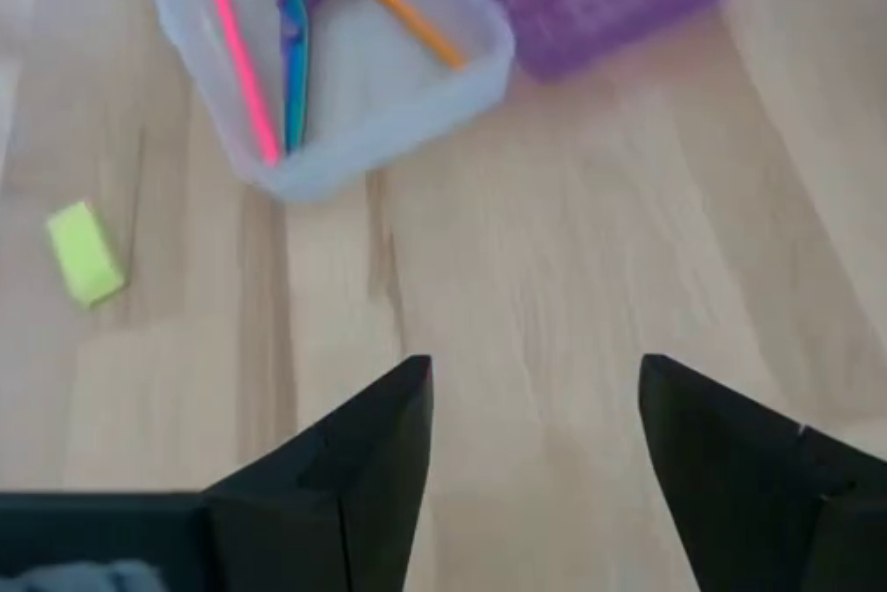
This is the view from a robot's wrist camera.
Prompt: What should the robot do to move the pink pencil at [245, 72] to where the yellow eraser at [93, 278] is? Give the distances along the camera's left/right, up/down and forward/back. (in centimeters) Round it. Use signs: + is right and up and forward.
Response: [-5, -11, -4]

Prompt: Name the horizontal side of the gripper, as seen in the picture, where the orange pencil at [410, 14] is.
Response: left

Prompt: If the orange pencil at [410, 14] were slid to the yellow eraser at [93, 278], which way would it move in the image, down or up?
Response: down

Prompt: Is a 13 cm forward movement of the gripper going to undershoot the orange pencil at [410, 14] with the fingertips?
Response: yep

